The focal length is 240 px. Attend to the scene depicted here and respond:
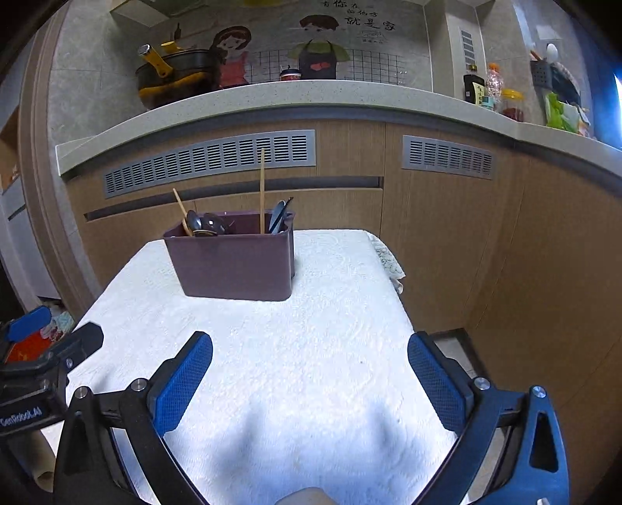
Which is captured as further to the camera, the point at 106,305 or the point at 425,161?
the point at 425,161

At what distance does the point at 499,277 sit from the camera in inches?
22.47

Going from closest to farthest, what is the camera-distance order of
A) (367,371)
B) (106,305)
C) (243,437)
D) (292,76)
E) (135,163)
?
(243,437)
(367,371)
(106,305)
(135,163)
(292,76)

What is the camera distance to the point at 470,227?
1.810ft

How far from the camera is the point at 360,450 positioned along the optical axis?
0.156 meters

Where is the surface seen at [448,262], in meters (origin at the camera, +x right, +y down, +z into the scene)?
(0.402, -0.004, 0.609)

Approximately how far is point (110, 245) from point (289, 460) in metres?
0.760

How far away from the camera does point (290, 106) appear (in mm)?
406

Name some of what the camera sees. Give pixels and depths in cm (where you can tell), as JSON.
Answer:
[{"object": "upright chopstick", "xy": [261, 187]}, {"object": "pale counter", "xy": [311, 97], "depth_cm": 38.3}, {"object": "maroon utensil holder", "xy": [233, 268], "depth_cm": 30.9}, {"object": "white cloth", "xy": [331, 311], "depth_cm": 31.5}, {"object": "leaning wooden chopstick", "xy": [182, 210]}]

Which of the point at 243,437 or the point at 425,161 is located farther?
the point at 425,161

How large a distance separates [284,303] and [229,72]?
1042mm

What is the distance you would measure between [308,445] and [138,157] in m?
0.656

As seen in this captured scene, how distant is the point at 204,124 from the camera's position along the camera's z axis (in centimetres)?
42.0

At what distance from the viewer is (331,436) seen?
17.1 centimetres

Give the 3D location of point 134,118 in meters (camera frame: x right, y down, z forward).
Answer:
(-0.404, -0.335, 0.364)

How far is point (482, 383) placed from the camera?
60 mm

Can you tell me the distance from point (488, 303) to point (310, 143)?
0.727 meters

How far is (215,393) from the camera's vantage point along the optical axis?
0.681ft
